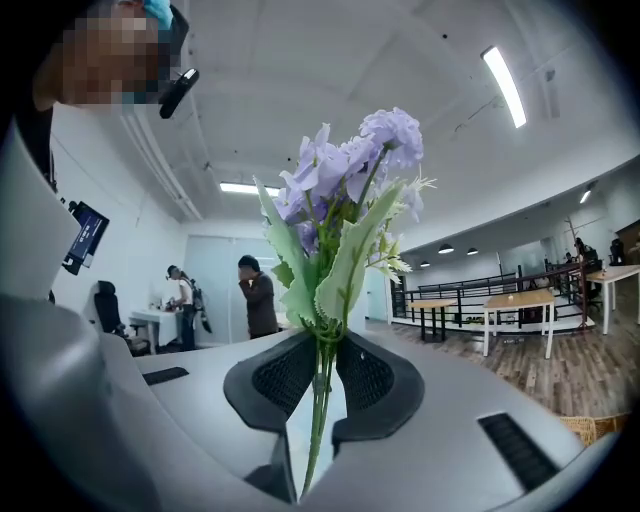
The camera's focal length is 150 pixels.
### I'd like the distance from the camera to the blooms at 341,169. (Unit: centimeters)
Maybe 9.4cm.

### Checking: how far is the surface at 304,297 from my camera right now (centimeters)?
Close to 9.5cm.

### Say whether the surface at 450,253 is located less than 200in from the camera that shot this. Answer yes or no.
yes

